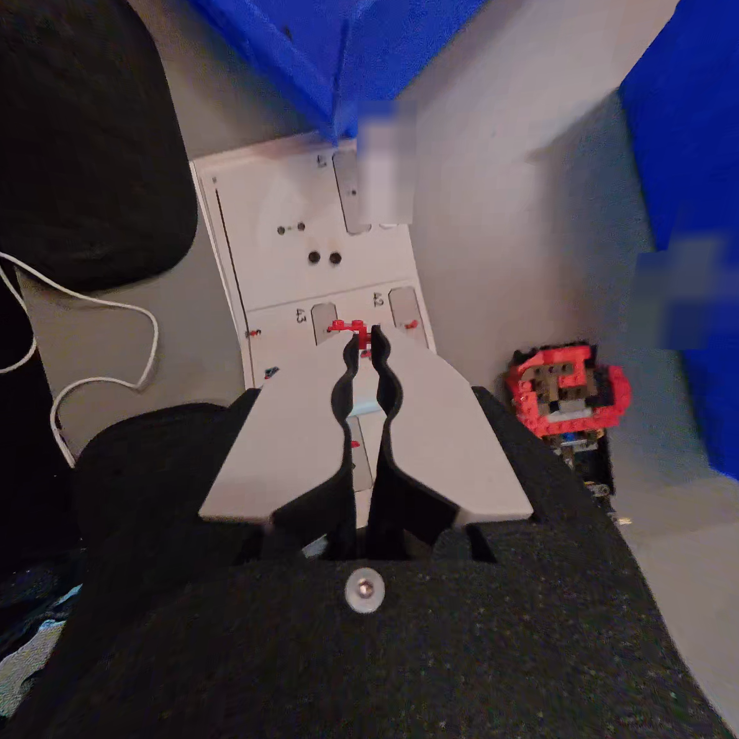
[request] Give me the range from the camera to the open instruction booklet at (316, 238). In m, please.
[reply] 0.224 m
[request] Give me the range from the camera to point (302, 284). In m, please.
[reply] 0.226 m
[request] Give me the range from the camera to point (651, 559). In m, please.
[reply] 0.243 m
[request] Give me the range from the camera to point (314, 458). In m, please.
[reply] 0.076 m
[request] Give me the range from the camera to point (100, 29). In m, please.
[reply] 0.197 m
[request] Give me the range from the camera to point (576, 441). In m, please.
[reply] 0.218 m
